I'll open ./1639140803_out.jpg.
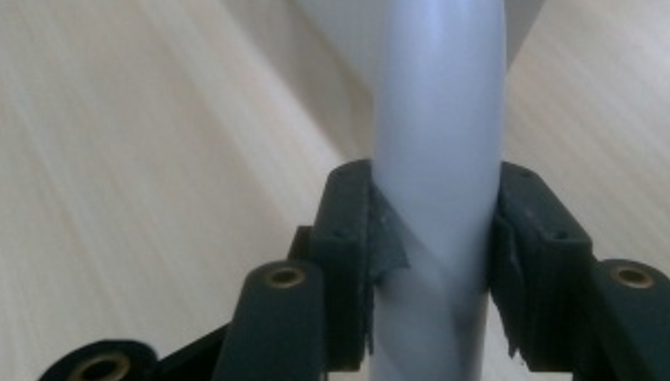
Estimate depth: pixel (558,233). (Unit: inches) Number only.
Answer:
2.8
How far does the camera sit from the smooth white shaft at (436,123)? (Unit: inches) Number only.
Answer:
3.2
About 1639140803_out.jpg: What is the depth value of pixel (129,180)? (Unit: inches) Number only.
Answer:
9.4
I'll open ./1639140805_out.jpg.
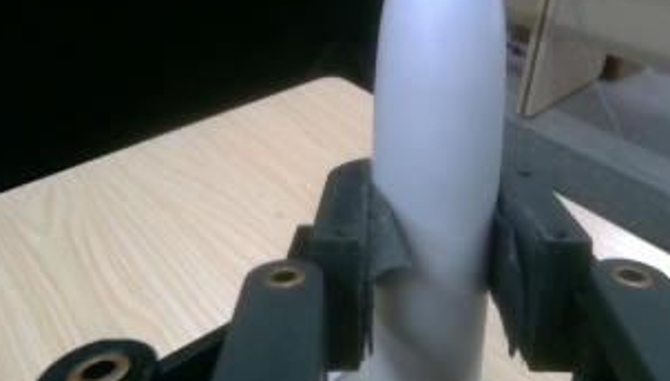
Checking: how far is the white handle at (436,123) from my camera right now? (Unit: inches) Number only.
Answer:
3.3
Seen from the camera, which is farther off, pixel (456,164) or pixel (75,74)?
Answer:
pixel (75,74)
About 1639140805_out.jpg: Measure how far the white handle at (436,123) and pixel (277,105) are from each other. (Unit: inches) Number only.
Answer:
18.7
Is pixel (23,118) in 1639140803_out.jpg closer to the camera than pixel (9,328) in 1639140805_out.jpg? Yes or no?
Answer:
yes
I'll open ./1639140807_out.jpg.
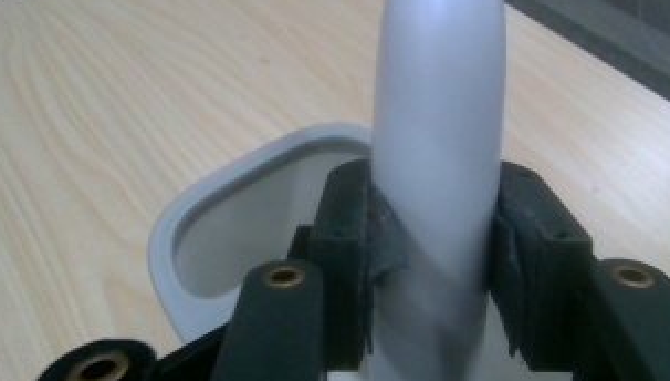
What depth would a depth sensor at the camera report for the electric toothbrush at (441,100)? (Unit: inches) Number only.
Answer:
3.2
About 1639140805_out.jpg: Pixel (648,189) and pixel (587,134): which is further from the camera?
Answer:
pixel (587,134)
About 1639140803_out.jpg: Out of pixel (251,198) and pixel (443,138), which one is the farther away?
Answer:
pixel (251,198)
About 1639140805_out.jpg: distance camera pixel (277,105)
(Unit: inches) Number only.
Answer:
21.4
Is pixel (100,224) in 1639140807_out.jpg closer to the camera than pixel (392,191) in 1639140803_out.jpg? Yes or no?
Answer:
no
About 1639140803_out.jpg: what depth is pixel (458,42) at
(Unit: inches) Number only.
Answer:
3.1
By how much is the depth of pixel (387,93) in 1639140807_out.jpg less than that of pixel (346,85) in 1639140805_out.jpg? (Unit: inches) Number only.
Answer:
19.2
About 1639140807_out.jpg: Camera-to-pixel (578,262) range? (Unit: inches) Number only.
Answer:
2.8
